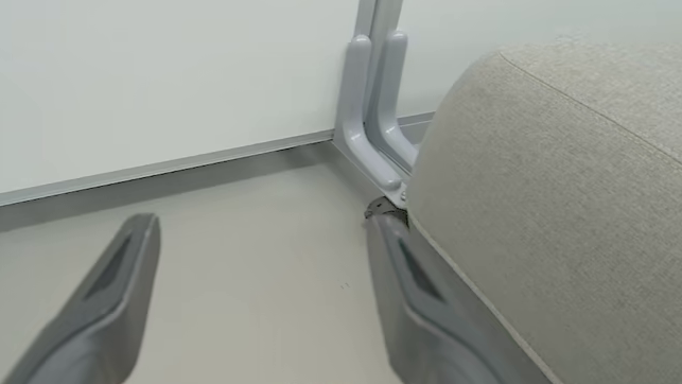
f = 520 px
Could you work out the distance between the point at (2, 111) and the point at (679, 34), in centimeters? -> 72.7 cm
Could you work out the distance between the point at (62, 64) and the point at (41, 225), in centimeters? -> 25.5 cm
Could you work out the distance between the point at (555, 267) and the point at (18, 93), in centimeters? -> 59.2 cm
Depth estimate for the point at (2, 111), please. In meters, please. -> 0.556 m
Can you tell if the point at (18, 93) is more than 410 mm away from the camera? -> yes
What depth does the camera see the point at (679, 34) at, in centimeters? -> 55.9 cm
